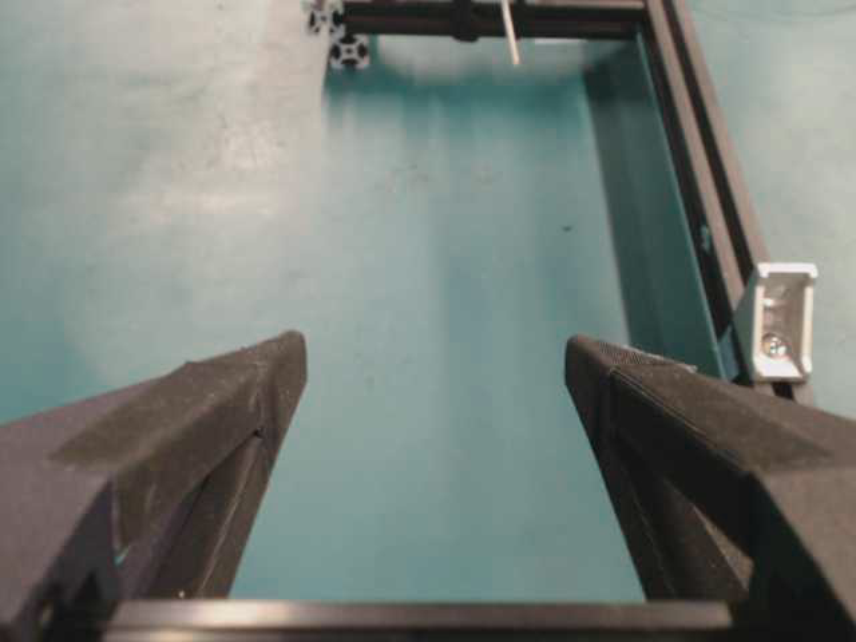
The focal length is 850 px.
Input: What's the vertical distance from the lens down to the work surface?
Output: about 26.6 cm
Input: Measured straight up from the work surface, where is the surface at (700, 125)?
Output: about 3.1 cm
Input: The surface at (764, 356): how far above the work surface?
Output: about 4.0 cm
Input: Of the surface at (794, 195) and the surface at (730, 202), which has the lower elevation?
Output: the surface at (794, 195)
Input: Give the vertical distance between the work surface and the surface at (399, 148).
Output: about 0.0 cm
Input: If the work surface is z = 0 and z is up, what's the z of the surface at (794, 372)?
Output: about 4.0 cm
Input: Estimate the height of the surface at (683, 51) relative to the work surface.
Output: about 3.2 cm
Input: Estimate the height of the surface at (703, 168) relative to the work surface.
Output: about 3.6 cm
